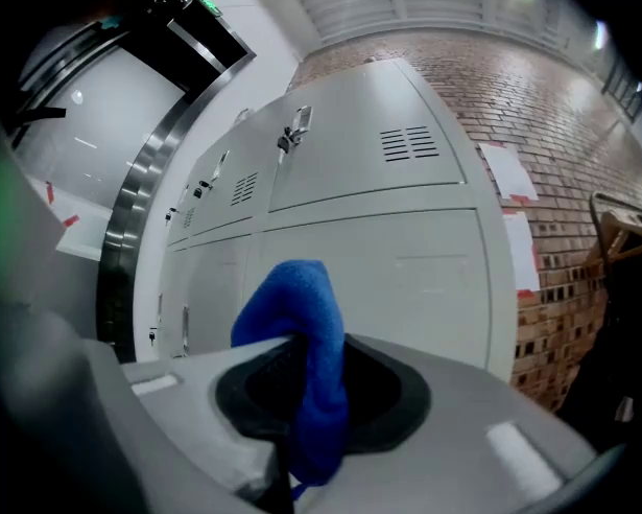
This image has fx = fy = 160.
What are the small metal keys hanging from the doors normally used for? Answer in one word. Unlocking
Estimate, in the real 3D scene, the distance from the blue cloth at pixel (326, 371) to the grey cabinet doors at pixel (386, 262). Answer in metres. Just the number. 0.11
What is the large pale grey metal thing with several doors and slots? It is a set of metal lockers or cabinets.
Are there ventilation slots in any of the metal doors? Yes, there are.
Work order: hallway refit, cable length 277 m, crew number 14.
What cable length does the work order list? 277 m
